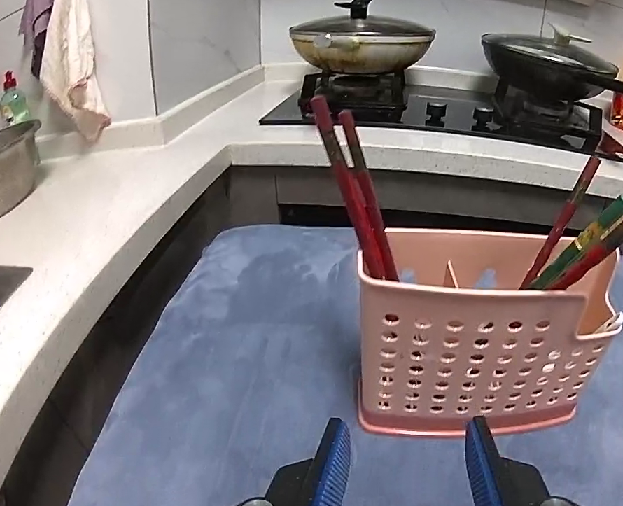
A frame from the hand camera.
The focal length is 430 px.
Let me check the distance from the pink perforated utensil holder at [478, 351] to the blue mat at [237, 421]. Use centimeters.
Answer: Roughly 20.0 cm.
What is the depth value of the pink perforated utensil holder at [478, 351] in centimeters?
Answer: Roughly 24.7 cm.
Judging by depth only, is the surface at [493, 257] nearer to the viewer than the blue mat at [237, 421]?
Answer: Yes.
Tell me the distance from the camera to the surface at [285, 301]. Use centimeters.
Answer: Roughly 44.8 cm.
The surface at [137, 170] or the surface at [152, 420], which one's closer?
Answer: The surface at [152, 420].
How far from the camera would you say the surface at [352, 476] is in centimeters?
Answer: Roughly 28.0 cm.
